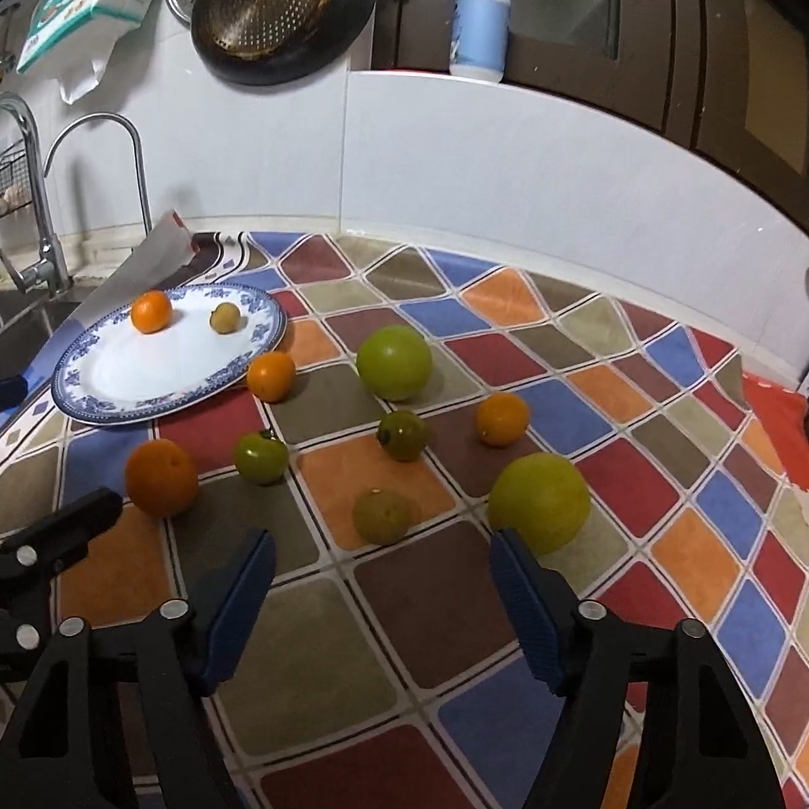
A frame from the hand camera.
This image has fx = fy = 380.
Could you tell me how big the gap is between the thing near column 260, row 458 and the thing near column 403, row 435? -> 5.0 centimetres.
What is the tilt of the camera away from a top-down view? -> 50 deg.
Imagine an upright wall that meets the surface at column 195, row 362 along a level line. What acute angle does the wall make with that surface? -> 86 deg.
